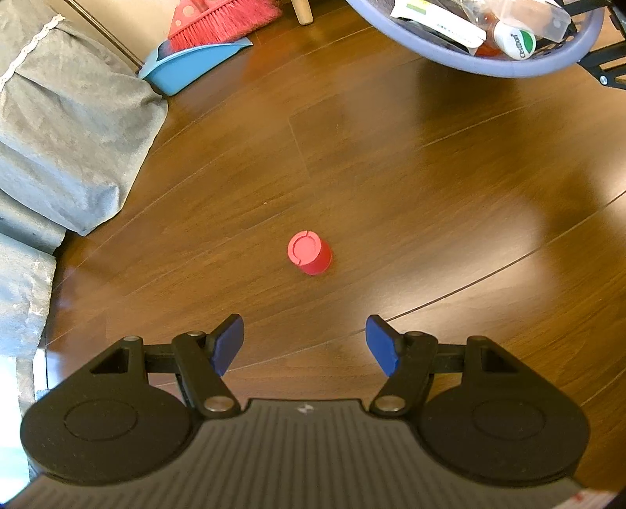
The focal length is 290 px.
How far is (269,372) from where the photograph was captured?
0.249 m

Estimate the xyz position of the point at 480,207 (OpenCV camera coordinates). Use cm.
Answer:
(13.9, -4.8, 21.4)

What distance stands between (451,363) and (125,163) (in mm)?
590

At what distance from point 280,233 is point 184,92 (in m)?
0.475

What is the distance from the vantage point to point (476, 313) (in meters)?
0.192

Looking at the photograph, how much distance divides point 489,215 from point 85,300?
647 mm

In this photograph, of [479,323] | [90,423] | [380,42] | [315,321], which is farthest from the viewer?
[380,42]

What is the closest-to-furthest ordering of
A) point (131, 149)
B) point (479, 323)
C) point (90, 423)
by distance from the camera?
point (90, 423) → point (479, 323) → point (131, 149)

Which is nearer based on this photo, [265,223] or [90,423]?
[90,423]

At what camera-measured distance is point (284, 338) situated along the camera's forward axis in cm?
25.3

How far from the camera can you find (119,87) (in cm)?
36.5

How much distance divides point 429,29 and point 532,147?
0.503ft

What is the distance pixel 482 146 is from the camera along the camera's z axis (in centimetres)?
22.5

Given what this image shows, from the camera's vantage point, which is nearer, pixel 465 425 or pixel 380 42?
pixel 465 425

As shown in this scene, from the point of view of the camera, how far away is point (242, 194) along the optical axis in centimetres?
32.2

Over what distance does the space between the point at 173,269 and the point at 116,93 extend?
1.211 ft

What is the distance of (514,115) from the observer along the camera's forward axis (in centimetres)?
21.8

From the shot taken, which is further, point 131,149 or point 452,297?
point 131,149

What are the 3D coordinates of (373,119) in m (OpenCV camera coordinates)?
(0.063, -0.159, 0.284)

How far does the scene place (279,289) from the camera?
0.886 ft

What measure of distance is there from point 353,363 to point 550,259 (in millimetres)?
184

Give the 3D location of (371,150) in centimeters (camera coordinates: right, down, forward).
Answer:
(5.6, -11.6, 27.4)

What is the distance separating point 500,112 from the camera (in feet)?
0.738
